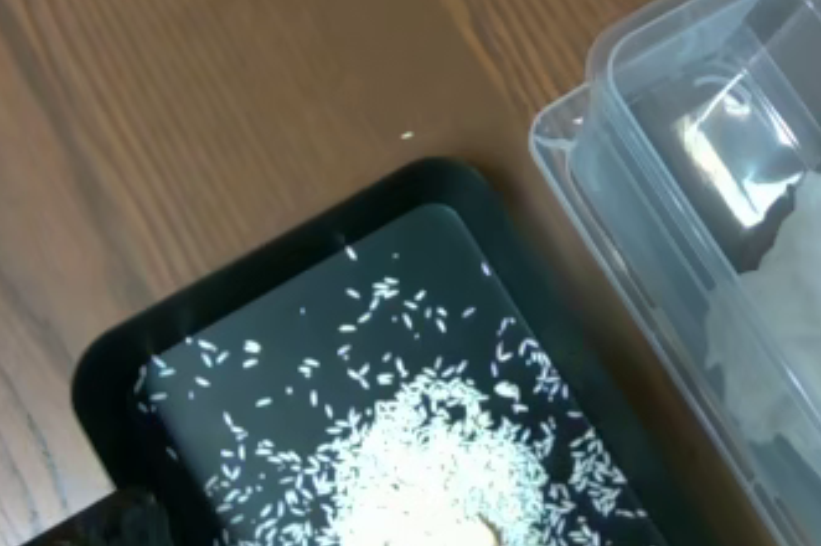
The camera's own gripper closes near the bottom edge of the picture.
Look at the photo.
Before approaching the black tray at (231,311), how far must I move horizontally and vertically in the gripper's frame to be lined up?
left: 0.125 metres and down: 0.116 metres
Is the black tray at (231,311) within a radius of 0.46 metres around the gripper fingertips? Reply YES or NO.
YES
